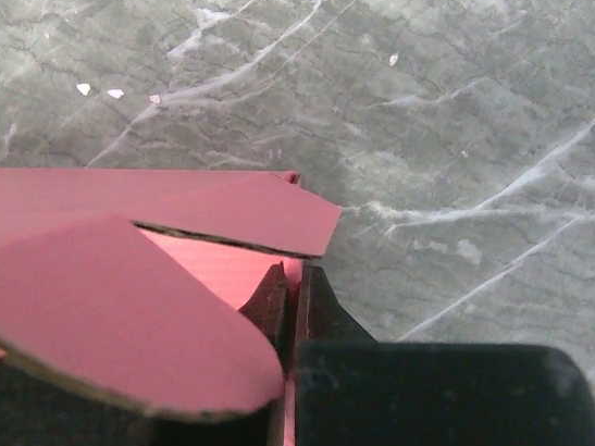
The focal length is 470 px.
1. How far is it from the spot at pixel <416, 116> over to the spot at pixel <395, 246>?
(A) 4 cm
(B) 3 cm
A
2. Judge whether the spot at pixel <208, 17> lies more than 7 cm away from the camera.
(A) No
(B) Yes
B
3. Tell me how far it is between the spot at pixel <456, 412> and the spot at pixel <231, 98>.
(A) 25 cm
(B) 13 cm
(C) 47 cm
B
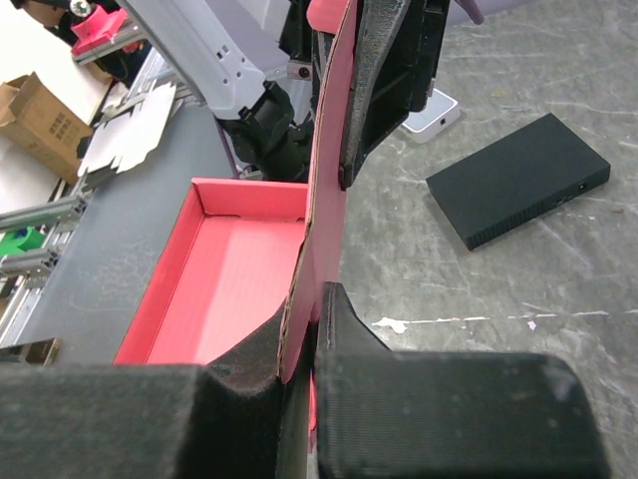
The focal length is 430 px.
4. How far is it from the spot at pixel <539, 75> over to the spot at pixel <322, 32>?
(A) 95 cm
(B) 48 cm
B
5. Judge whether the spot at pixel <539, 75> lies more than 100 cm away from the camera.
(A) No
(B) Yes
A
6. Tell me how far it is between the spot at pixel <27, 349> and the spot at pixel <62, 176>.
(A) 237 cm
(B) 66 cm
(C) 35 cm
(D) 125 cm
A
